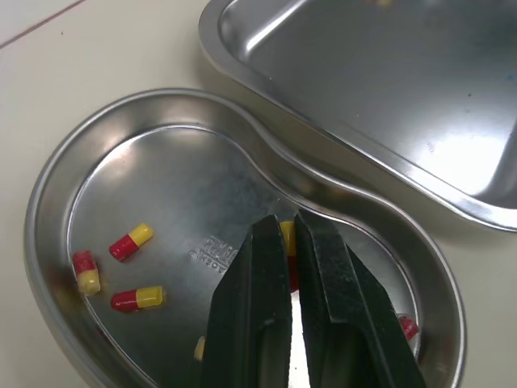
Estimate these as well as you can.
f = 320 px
- how big is the red-yellow capsule @ (89,283) lengthwise
- Probably 18 millimeters.
